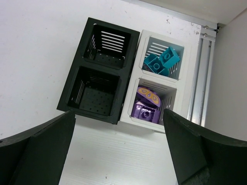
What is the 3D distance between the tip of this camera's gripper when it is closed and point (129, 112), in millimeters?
122

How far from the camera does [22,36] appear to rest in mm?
409

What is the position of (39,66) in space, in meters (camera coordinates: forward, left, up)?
(0.397, 0.223, 0.070)

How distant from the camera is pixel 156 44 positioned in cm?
31.8

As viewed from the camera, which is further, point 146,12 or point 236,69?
point 146,12

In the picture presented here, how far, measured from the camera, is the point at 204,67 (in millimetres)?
474

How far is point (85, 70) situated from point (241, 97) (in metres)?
0.370

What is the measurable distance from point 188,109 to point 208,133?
14.95 inches

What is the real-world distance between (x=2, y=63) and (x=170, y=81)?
1.367 feet

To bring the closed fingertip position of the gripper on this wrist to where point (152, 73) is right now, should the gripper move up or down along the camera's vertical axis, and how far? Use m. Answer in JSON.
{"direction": "up", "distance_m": 0.057}

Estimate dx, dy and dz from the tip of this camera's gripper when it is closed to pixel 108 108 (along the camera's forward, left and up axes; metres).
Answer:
(0.225, 0.032, -0.018)

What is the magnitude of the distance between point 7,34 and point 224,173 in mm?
530

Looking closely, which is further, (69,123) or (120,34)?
(120,34)

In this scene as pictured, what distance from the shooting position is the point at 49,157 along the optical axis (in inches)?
3.83

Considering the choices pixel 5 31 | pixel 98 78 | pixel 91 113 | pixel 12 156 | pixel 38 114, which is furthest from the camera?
pixel 5 31

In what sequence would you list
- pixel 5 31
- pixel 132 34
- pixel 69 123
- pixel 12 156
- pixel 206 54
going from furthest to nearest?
1. pixel 206 54
2. pixel 5 31
3. pixel 132 34
4. pixel 69 123
5. pixel 12 156

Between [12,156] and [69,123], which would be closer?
[12,156]

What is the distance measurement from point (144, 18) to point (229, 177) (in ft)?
1.577

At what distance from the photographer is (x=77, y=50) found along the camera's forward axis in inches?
11.09

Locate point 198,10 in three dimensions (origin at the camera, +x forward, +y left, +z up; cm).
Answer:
(47.8, -23.7, 26.3)

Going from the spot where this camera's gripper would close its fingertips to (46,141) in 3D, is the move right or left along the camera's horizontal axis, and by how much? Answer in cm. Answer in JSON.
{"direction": "left", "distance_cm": 4.3}

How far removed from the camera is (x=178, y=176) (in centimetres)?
10.8

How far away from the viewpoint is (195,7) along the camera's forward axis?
47.1cm

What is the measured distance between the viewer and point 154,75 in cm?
28.8

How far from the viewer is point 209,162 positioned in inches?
2.72

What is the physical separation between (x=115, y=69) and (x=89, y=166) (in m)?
0.244

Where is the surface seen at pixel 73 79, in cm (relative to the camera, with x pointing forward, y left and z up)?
(27.0, 9.0, 2.5)
